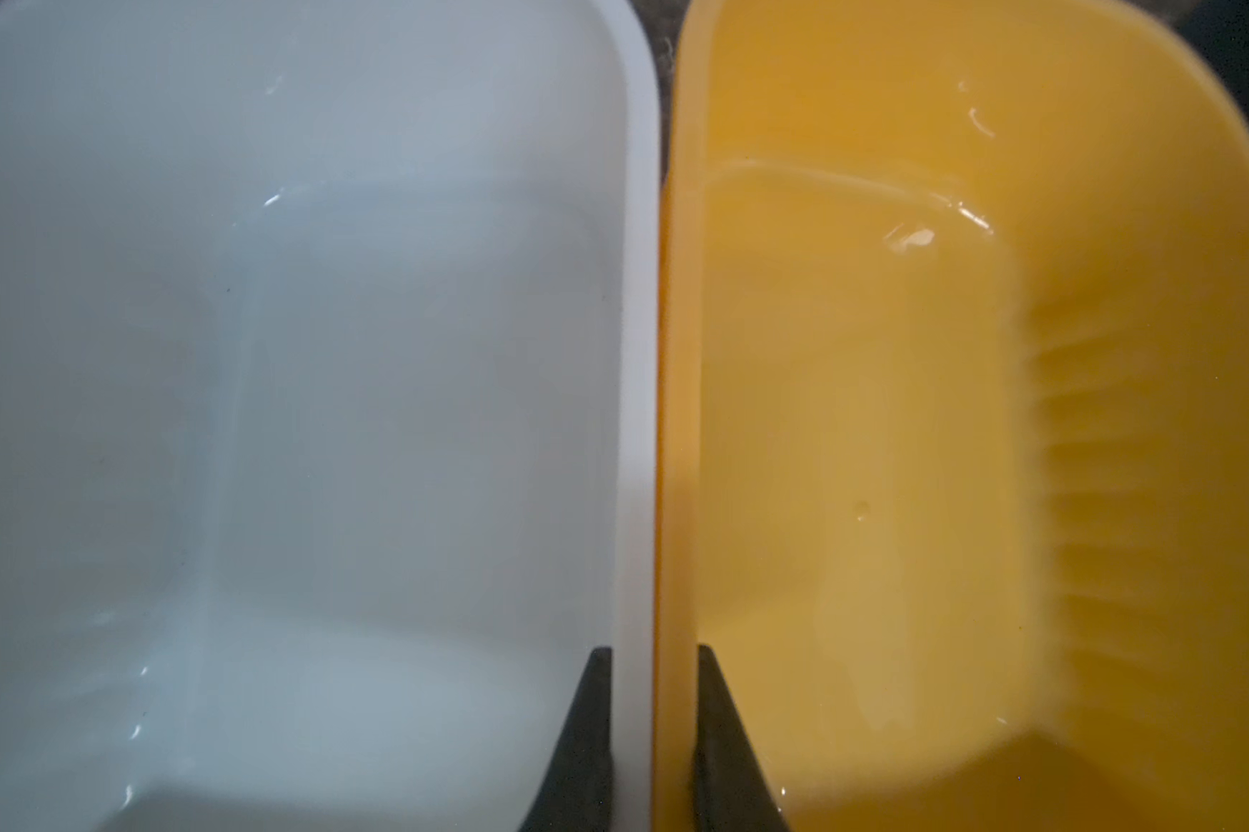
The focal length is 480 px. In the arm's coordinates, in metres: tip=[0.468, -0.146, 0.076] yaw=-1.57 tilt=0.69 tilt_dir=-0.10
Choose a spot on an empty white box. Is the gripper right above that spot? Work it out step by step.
Empty white box: at (637, 419)
Going straight down, the gripper lands at: (648, 674)
Offset right in the image ≈ -0.004 m
Offset up in the image ≈ 0.042 m
Image right, in the arm's axes = (cos(yaw), sin(yaw)) = (cos(-1.57), sin(-1.57)) = (0.001, -1.000)
Image up, in the arm's axes = (-sin(yaw), cos(yaw)) = (1.000, 0.001)
Move = offset right * image right + offset up * image up = -0.004 * (0.001, -1.000) + 0.042 * (1.000, 0.001) = (0.042, 0.004) m
New position = tip + move = (0.468, -0.146) + (0.042, 0.004) = (0.510, -0.142) m
Distance to move = sqrt(0.042^2 + 0.004^2) = 0.042 m
Lined up (within 0.02 m)? 0.042 >= 0.02, so no
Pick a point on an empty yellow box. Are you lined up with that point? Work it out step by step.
Empty yellow box: at (679, 419)
Going straight down, the gripper lands at: (648, 674)
Offset right in the image ≈ 0.003 m
Offset up in the image ≈ 0.043 m
Image right, in the arm's axes = (cos(yaw), sin(yaw)) = (cos(-1.57), sin(-1.57)) = (0.001, -1.000)
Image up, in the arm's axes = (-sin(yaw), cos(yaw)) = (1.000, 0.001)
Move = offset right * image right + offset up * image up = 0.003 * (0.001, -1.000) + 0.043 * (1.000, 0.001) = (0.043, -0.003) m
New position = tip + move = (0.468, -0.146) + (0.043, -0.003) = (0.511, -0.149) m
Distance to move = sqrt(0.043^2 + (-0.003)^2) = 0.043 m
Lined up (within 0.02 m)? 0.043 >= 0.02, so no
